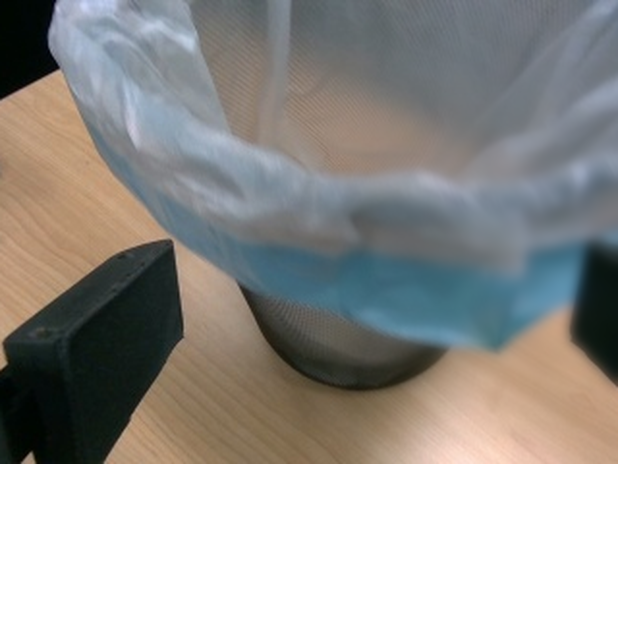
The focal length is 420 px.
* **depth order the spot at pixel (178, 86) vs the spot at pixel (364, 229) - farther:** The spot at pixel (178, 86)
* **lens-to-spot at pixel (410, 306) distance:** 11.8 centimetres
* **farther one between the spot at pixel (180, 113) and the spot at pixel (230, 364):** The spot at pixel (230, 364)
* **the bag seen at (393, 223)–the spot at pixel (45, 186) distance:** 48.1 centimetres
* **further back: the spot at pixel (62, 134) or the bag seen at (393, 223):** The spot at pixel (62, 134)
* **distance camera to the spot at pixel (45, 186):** 47.3 centimetres
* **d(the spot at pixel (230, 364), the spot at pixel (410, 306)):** 26.8 centimetres
